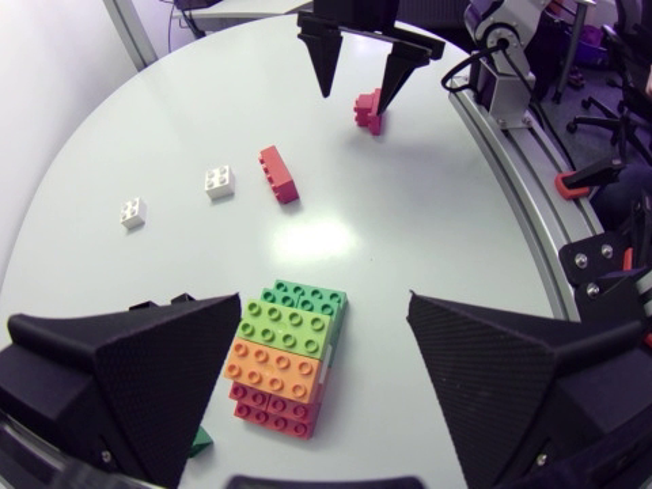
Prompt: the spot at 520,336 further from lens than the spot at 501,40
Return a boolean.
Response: False

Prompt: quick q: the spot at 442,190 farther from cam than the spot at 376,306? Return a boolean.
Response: True

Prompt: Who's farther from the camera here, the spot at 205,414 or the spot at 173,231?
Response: I think the spot at 173,231.

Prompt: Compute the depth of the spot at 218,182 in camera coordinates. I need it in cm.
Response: Around 33.8cm.

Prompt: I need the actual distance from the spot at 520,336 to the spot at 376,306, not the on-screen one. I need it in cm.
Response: Approximately 21.1cm.

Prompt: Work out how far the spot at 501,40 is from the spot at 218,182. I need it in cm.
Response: About 34.5cm apart.

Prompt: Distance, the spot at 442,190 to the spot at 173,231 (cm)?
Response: Best guess: 31.1cm.

